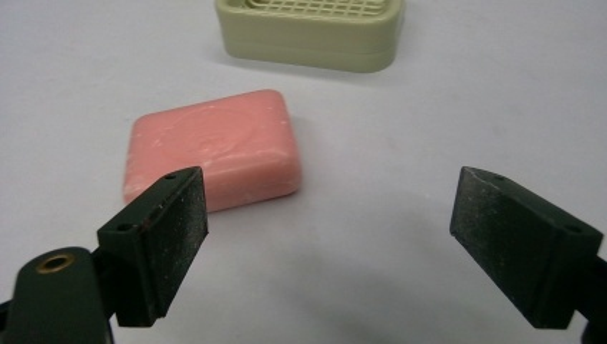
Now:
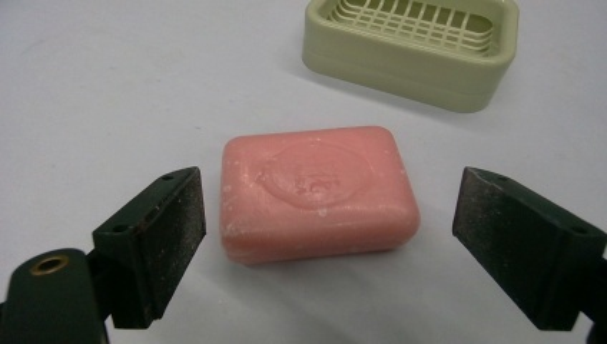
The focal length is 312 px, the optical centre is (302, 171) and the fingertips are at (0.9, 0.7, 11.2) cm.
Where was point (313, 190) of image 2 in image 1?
[201, 148]
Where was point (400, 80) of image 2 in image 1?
[306, 52]
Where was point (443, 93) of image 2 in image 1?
[345, 57]
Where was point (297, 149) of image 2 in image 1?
[192, 117]
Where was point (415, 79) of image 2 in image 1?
[318, 48]
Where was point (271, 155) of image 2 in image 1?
[169, 125]
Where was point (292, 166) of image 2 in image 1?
[186, 131]
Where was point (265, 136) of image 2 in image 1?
[167, 111]
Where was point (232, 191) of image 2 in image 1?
[133, 158]
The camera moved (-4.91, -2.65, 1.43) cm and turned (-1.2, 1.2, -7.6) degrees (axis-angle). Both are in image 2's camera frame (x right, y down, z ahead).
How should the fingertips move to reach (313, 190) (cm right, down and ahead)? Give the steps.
Same point in image 1: (201, 148)
Lens distortion: small
Without the rotation = (201, 148) rotated by (1.2, -1.2, 7.6) degrees = (198, 128)
Shift in x = 198 - 313 = -115 px
Pixels from centre = 198 - 302 = -104 px
Depth = (focal length * move right - pixels from centre * move ahead) / shift = (312 * (-4.91) - (-104) * 1.43) / (-115) = (-1531.92 - (-148.72)) / (-115) = -1383.2 / (-115) = 12.0 cm
Right of the camera = (x - centre x) * depth / focal length = (313 - 302) * 12.0 / 312 = 0.4 cm
Down from the camera = (y - centre y) * depth / focal length = (190 - 171) * 12.0 / 312 = 0.7 cm
From the fingertips = (right, down, depth) - fingertips = (0.4, 0.7, 12.0) - (0.9, 0.7, 11.2) = (-0.5, 0.0, 0.8) cm
Between the fingers? maybe
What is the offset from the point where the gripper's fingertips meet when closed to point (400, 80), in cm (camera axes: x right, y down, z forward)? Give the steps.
Same point in image 1: (306, 52)
Lens distortion: small
Without the rotation = (306, 52) rotated by (1.2, -1.2, 7.6) degrees = (316, 46)
Shift in x = 316 - 400 = -84 px
Pixels from centre = 316 - 302 = 14 px
Depth = (focal length * move right - pixels from centre * move ahead) / shift = (312 * (-4.91) - 14 * 1.43) / (-84) = (-1531.92 - 20.02) / (-84) = -1551.94 / (-84) = 18.5 cm
Right of the camera = (x - centre x) * depth / focal length = (400 - 302) * 18.5 / 312 = 5.8 cm
Down from the camera = (y - centre y) * depth / focal length = (80 - 171) * 18.5 / 312 = -5.4 cm
From the fingertips = (right, down, depth) - fingertips = (5.8, -5.4, 18.5) - (0.9, 0.7, 11.2) = (4.9, -6.1, 7.3) cm
Between the fingers? no
